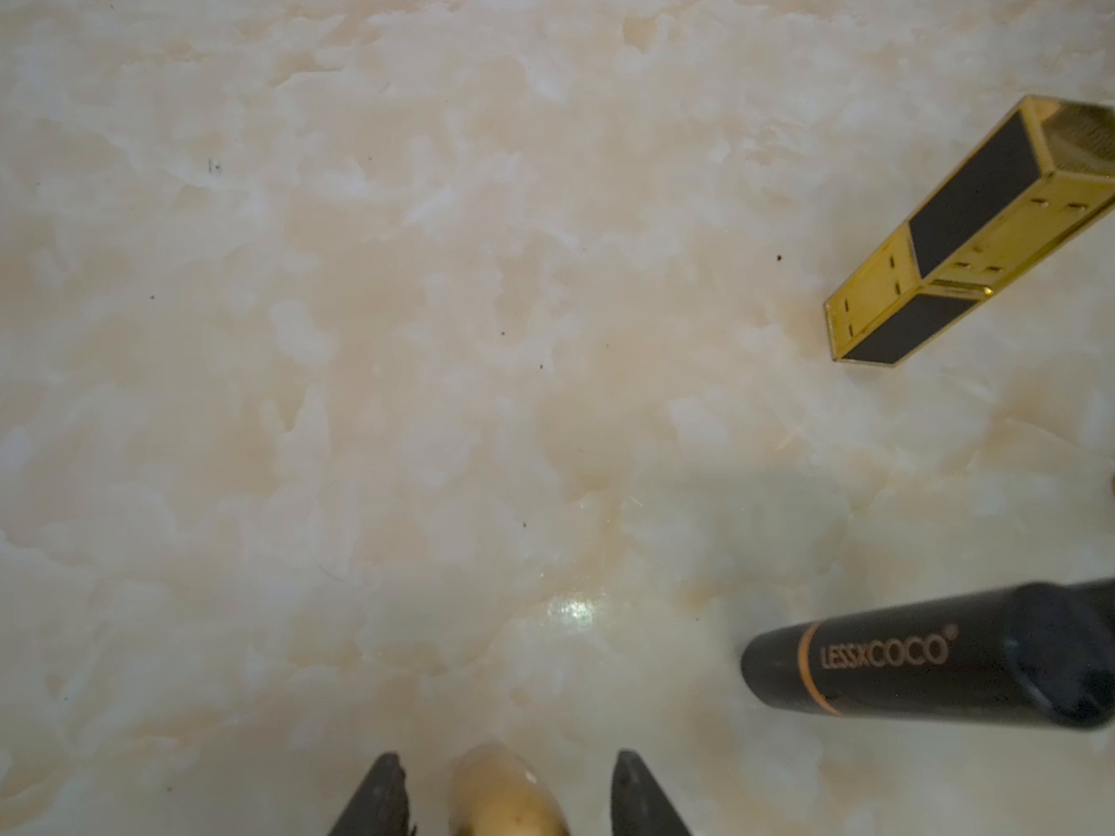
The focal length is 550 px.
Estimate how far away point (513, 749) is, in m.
0.141
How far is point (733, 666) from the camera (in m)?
0.153
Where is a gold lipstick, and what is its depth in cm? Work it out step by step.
Location: (1064, 157)
Endpoints: (991, 132), (1068, 238)
Size in the image = √((1068 - 991)² + (238 - 132)²) = 131 px
Physical size ≈ 3.1 cm
Distance = focal length · physical size / size in the image = 550 · 3.1 / 131 = 13.0 cm
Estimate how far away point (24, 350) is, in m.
0.161
